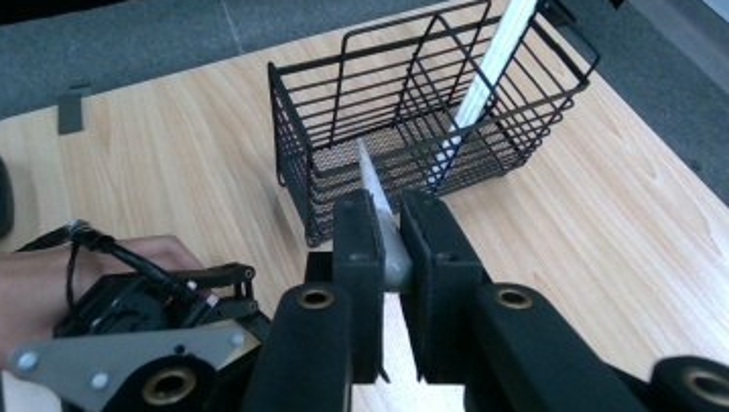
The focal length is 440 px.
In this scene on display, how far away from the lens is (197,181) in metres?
0.377

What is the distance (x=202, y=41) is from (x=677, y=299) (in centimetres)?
135.3

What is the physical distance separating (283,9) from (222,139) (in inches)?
47.09

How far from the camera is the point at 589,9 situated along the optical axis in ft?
5.129

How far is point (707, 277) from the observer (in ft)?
1.256

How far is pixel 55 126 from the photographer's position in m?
0.388

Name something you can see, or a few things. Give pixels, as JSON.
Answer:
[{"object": "thin white stick", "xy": [370, 189]}, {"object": "black wire basket", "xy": [425, 120]}]

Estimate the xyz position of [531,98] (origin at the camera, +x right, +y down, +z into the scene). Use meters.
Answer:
(0.172, -0.112, 0.464)

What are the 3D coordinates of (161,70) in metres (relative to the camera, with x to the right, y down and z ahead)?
(-0.594, -0.398, 1.258)

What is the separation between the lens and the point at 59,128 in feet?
1.262

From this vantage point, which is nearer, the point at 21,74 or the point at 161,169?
the point at 161,169

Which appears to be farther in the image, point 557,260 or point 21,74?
point 21,74

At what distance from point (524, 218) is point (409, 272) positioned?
329 millimetres

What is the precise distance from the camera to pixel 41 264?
0.230 m

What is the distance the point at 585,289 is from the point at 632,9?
1637mm

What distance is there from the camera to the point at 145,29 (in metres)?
1.330

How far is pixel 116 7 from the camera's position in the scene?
1.366 m

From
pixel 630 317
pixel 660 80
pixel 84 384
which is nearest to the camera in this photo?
pixel 84 384
